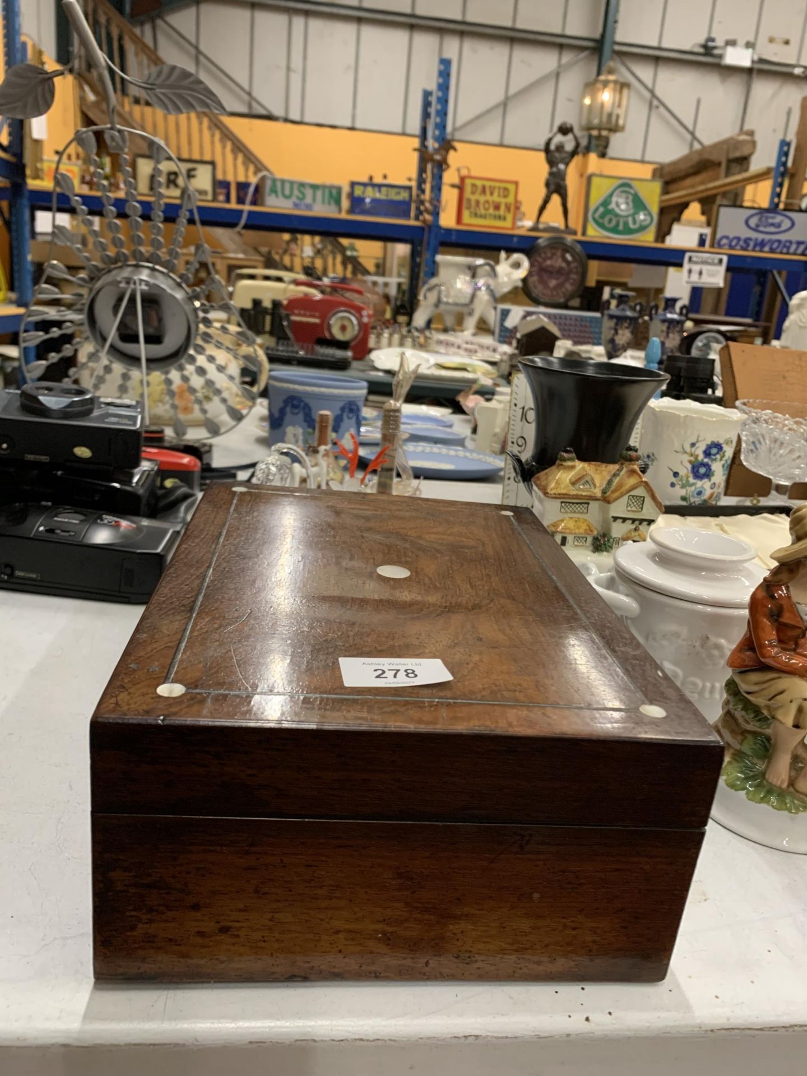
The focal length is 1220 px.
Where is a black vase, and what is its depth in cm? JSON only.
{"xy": [583, 409], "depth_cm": 120.2}
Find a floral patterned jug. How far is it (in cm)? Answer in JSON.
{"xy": [689, 449], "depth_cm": 146.3}
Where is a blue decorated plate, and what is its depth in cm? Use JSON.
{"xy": [446, 462], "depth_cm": 177.9}
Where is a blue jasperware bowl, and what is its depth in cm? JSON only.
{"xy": [311, 400], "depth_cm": 167.2}
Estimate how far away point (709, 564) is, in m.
1.017
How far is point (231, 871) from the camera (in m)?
0.809
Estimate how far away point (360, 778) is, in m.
0.800
